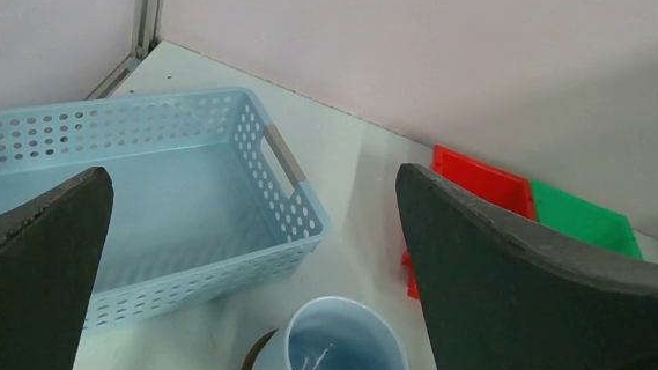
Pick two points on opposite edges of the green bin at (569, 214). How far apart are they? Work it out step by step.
True size ≈ 12.5 cm
Opposite edges: (534, 200), (636, 242)
Apparent size = √((636 - 534)² + (242 - 200)²) = 110 px
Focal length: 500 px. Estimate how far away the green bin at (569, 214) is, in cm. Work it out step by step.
Distance from the camera = focal length · true size / apparent size = 500 · 12.5 / 110 = 56.8 cm
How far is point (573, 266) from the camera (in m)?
0.07
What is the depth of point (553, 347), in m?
0.07
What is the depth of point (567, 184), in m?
0.69
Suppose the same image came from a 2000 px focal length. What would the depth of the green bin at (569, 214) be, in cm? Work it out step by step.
Distance from the camera = focal length · true size / apparent size = 2000 · 12.5 / 110 = 227.3 cm
